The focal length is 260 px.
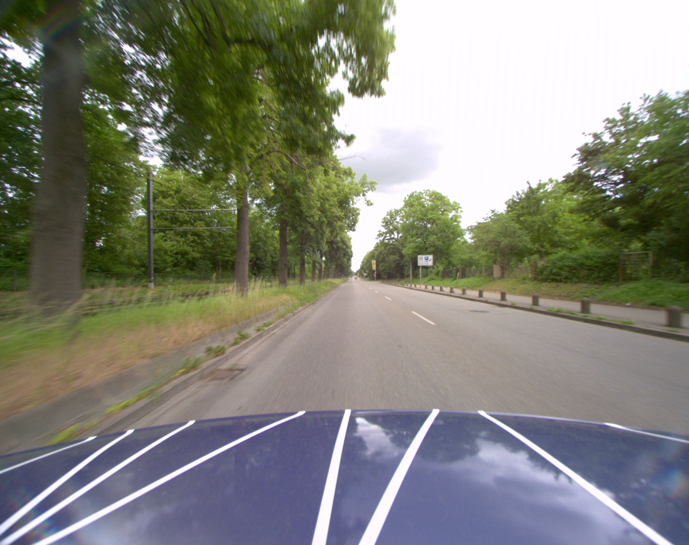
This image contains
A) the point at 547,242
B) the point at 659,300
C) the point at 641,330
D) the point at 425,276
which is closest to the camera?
the point at 641,330

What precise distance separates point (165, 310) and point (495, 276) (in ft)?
85.4

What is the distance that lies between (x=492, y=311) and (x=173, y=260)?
29942 mm

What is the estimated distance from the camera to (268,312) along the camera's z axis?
932cm

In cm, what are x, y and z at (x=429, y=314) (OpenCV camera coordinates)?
(346, 172, 1054)

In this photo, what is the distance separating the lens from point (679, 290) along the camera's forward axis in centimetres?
992

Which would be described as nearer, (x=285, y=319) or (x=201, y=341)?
(x=201, y=341)

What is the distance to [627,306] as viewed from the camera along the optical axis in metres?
10.7

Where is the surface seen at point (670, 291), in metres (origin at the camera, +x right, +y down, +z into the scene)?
(12.86, 0.74, 10.04)

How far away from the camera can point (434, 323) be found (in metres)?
8.68

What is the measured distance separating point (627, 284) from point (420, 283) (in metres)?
30.5

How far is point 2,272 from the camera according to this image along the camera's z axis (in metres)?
14.7

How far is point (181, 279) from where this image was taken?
28.4 meters

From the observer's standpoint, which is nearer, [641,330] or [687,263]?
[641,330]

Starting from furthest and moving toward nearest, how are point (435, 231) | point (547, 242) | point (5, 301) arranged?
1. point (435, 231)
2. point (547, 242)
3. point (5, 301)

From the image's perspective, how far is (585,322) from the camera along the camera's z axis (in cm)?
827

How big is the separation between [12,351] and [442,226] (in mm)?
46652

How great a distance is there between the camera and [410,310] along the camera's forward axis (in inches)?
481

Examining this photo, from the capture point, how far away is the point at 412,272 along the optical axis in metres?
56.8

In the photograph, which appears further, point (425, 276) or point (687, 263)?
point (425, 276)

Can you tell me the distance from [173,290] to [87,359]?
23.0 meters

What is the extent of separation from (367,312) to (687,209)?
12.8m

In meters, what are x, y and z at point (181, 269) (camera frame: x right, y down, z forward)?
(-18.05, -0.29, 29.15)
